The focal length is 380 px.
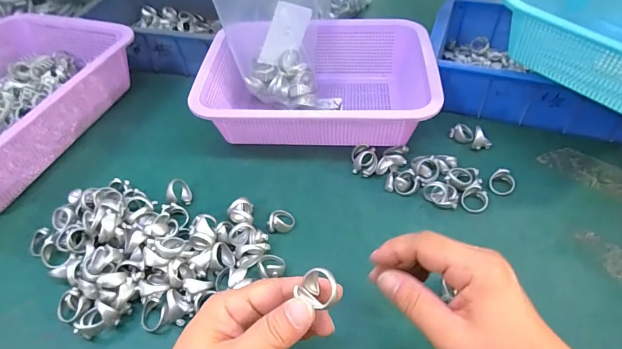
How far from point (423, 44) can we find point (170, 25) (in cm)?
40.9

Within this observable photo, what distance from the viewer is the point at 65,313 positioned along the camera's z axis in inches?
12.50

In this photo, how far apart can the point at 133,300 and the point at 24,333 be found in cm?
8.7

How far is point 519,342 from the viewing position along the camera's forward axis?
0.199m

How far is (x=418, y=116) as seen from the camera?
0.382 metres

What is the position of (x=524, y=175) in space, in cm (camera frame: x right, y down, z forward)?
(22.4, 0.1, 39.4)

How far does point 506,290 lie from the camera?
0.206m

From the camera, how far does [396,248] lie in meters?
0.242

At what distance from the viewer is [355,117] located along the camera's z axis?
0.395 m

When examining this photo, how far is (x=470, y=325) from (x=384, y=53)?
0.386 meters

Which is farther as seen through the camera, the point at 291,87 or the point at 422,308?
the point at 291,87

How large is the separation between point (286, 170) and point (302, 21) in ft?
0.594

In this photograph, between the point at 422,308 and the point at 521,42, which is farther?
the point at 521,42

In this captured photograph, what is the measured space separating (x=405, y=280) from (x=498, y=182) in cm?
21.1

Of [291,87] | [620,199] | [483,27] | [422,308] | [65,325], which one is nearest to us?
[422,308]

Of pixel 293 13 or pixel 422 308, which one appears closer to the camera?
pixel 422 308

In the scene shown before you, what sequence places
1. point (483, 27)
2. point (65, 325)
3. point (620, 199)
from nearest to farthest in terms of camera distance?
point (65, 325), point (620, 199), point (483, 27)

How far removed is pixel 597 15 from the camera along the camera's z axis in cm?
44.2

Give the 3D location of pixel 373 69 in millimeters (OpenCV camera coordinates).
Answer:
(86, -144, 515)

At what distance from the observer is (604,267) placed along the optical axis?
32.6 centimetres

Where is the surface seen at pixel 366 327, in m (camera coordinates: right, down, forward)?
(0.045, 0.124, 0.305)

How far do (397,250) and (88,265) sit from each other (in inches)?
10.47

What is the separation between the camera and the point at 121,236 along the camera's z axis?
0.347 metres
